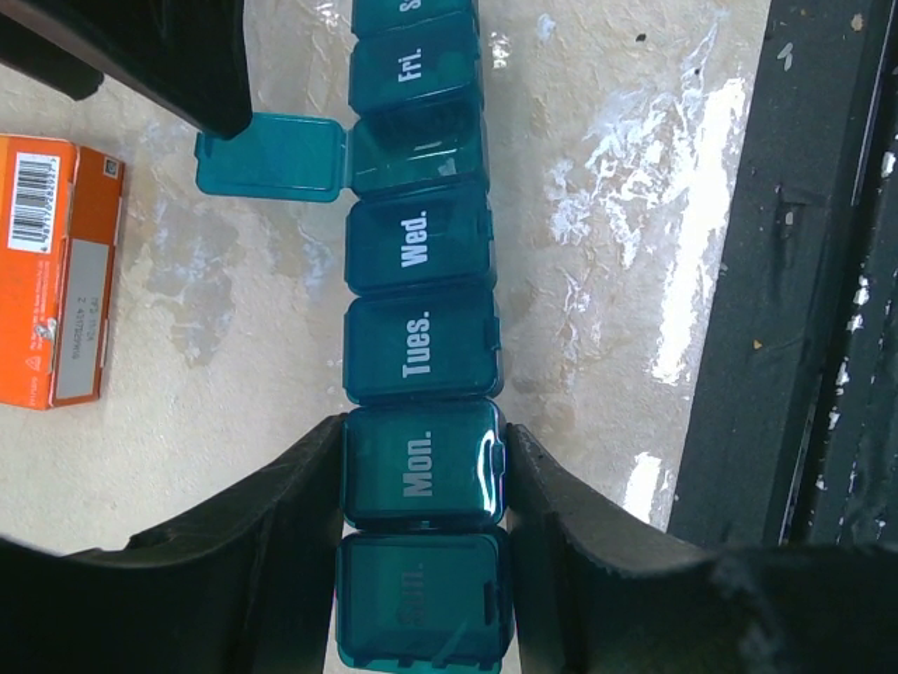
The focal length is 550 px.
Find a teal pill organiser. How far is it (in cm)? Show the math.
Position in the image: (428, 344)
Edge pixels: (345, 350), (500, 340)
Size in the image = √((500 − 345)² + (350 − 340)²) = 155 px
Real size ≈ 4.0 cm
Distance = focal length × real size ÷ size in the image = 550 × 4.0 ÷ 155 = 14.2 cm
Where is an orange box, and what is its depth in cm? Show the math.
Position in the image: (61, 188)
Edge pixels: (62, 141), (62, 405)
Size in the image = 405 − 141 = 264 px
Real size ≈ 9.6 cm
Distance = focal length × real size ÷ size in the image = 550 × 9.6 ÷ 264 = 20.0 cm
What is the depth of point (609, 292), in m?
0.186
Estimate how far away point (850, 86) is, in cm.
18.2
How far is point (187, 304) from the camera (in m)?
0.213
